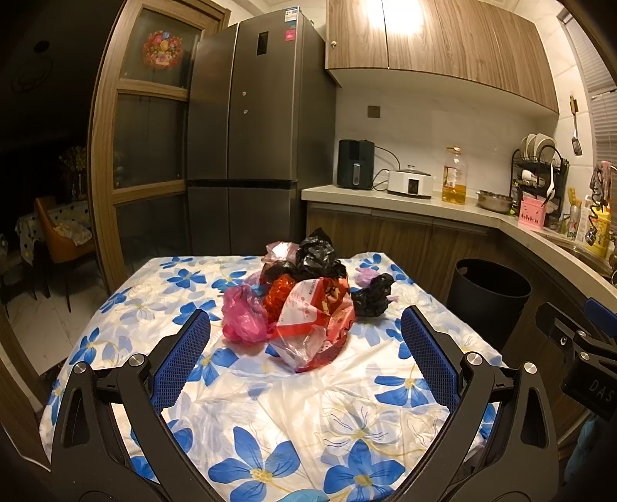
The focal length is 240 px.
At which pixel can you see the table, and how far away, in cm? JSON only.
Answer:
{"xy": [269, 406], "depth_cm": 22.4}

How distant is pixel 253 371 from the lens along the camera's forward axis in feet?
0.898

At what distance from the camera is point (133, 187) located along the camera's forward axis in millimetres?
949

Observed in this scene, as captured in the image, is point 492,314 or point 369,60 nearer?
point 492,314

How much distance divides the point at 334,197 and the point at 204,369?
939mm

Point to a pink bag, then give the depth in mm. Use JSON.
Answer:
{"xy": [244, 318], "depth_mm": 301}

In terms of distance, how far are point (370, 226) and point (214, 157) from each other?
87.0 centimetres

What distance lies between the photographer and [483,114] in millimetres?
1060

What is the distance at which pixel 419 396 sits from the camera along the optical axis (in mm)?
247

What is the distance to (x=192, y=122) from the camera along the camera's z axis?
1.111 meters

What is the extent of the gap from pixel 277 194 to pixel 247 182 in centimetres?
17.0

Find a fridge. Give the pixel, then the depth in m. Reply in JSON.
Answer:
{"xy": [247, 128], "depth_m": 0.994}

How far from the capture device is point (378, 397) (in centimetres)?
25.5

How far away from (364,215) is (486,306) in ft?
2.448

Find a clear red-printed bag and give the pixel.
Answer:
[316,321]

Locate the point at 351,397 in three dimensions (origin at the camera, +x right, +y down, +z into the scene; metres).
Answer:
(0.058, 0.196, 0.255)

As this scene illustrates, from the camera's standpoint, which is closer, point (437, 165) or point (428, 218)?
point (428, 218)

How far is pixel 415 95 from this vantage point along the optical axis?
1.220 m

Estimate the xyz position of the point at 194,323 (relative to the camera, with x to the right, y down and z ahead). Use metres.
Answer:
(-0.049, 0.034, 0.091)

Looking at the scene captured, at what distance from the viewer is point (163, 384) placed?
61 millimetres
